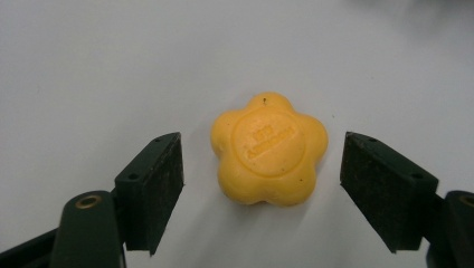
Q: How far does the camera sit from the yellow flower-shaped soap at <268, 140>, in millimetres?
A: 124 millimetres
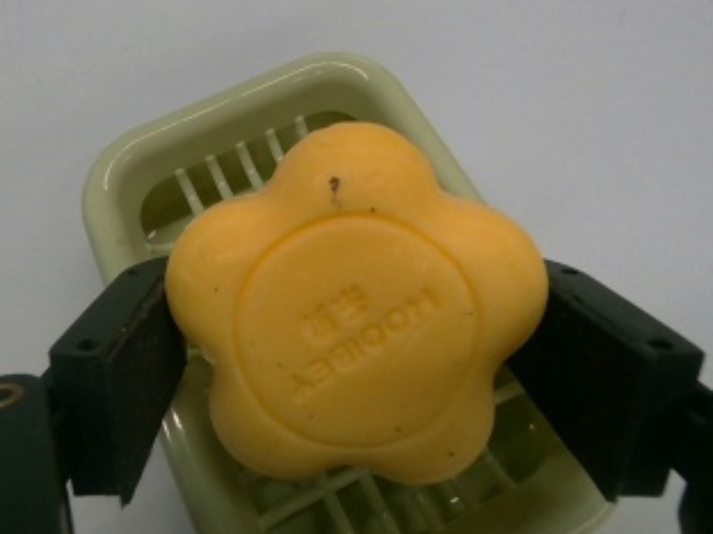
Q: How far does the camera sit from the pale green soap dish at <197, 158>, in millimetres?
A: 129 millimetres
